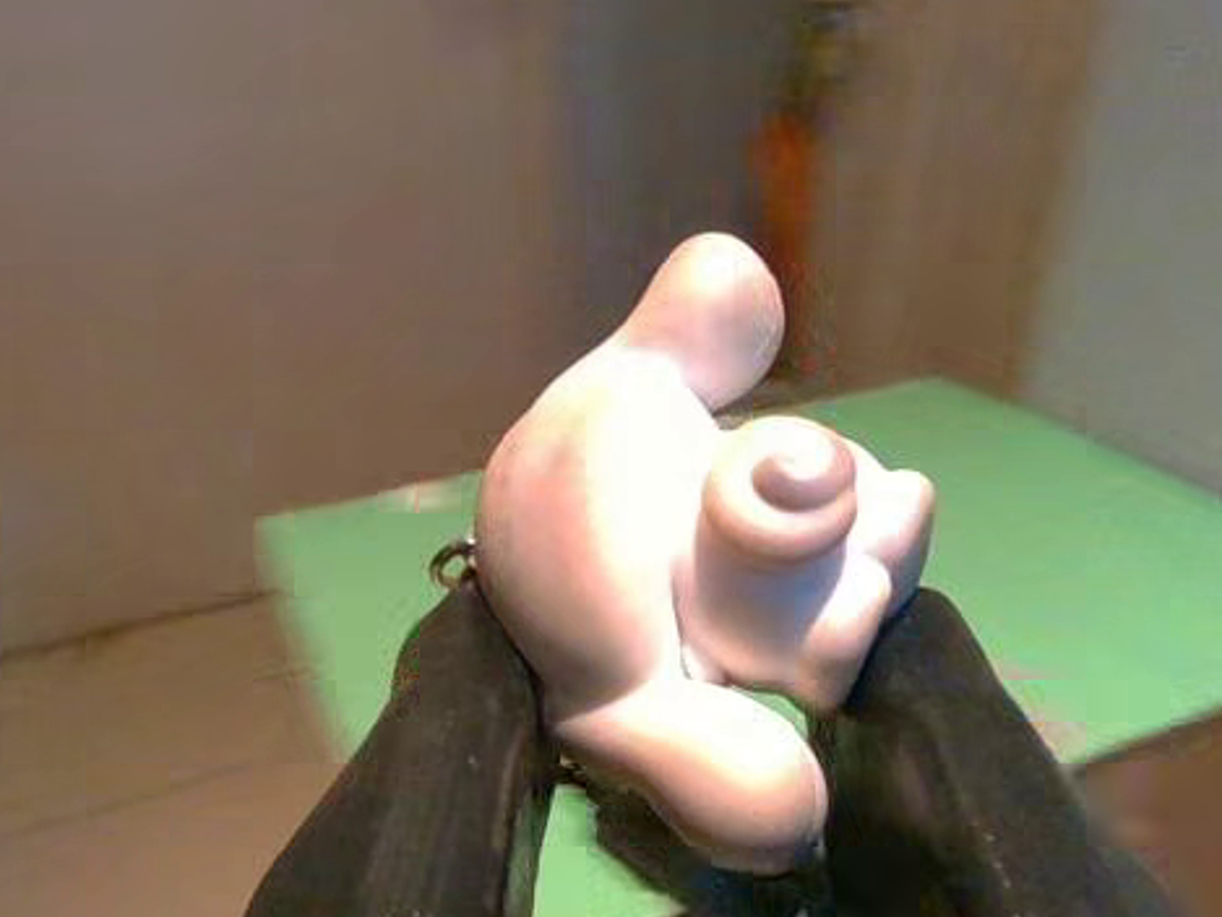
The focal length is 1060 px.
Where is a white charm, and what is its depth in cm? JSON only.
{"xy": [670, 556], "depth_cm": 7.9}
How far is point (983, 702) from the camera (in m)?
0.072
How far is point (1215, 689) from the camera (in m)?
0.543
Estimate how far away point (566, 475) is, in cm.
7.9
